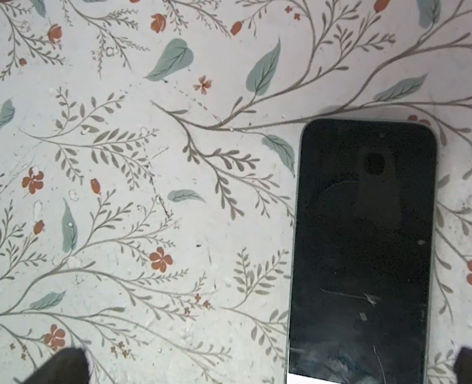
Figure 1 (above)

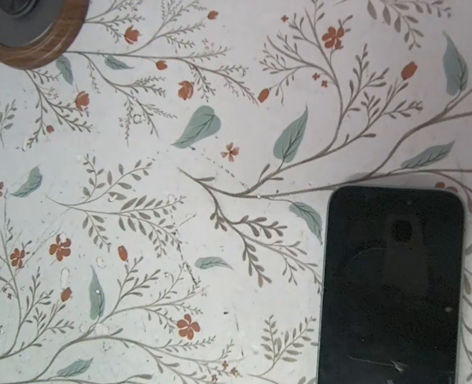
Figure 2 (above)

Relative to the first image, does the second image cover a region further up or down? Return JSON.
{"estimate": "up"}
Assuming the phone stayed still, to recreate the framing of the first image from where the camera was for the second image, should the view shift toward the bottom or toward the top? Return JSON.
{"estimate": "toward the bottom"}
